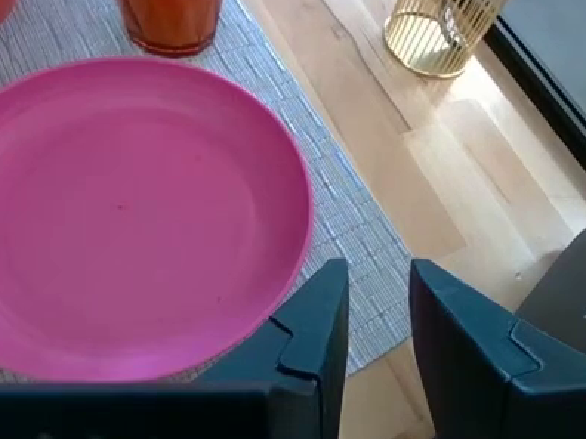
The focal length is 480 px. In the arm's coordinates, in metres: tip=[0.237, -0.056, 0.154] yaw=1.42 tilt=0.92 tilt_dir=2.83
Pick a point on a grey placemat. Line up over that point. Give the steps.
Grey placemat: at (61, 27)
Going straight down, the gripper lands at: (298, 401)
Gap right in the image ≈ -0.178 m
Gap up in the image ≈ 0.232 m
Image right, in the arm's axes = (cos(yaw), sin(yaw)) = (cos(1.42), sin(1.42)) = (0.150, 0.989)
Image up, in the arm's axes = (-sin(yaw), cos(yaw)) = (-0.989, 0.150)
Move = gap right × image right + gap up × image up = -0.178 × (0.150, 0.989) + 0.232 × (-0.989, 0.150) = (-0.256, -0.141) m
Target = tip + move = (0.237, -0.056) + (-0.256, -0.141) = (-0.019, -0.197) m
Length of the move = √((-0.256)² + (-0.141)²) = 0.292 m
Lined up before moving (within 0.02 m)? 0.292 ≥ 0.02, so no
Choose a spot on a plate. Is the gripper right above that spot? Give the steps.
Plate: at (111, 212)
Going straight down, the gripper lands at: (298, 401)
Gap right in the image ≈ -0.111 m
Gap up in the image ≈ 0.093 m
Image right, in the arm's axes = (cos(yaw), sin(yaw)) = (cos(1.42), sin(1.42)) = (0.150, 0.989)
Image up, in the arm's axes = (-sin(yaw), cos(yaw)) = (-0.989, 0.150)
Move = gap right × image right + gap up × image up = -0.111 × (0.150, 0.989) + 0.093 × (-0.989, 0.150) = (-0.109, -0.096) m
Target = tip + move = (0.237, -0.056) + (-0.109, -0.096) = (0.128, -0.152) m
Length of the move = √((-0.109)² + (-0.096)²) = 0.145 m
Lined up (within 0.02 m)? 0.145 ≥ 0.02, so no
